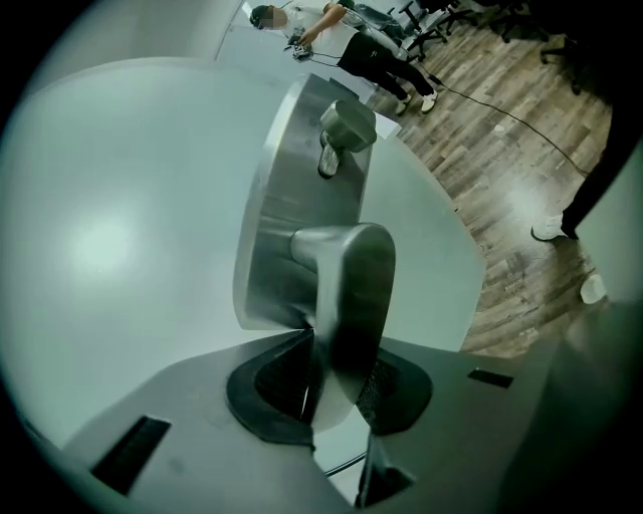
| viewer distance to the spot at (447, 182) | 85.8 centimetres. |
| line length the spot at (443, 171) to the spot at (447, 182) | 9.4 centimetres. |
| depth to the spot at (443, 171) | 86.6 centimetres. |
| depth to the spot at (441, 163) | 86.9 centimetres. |
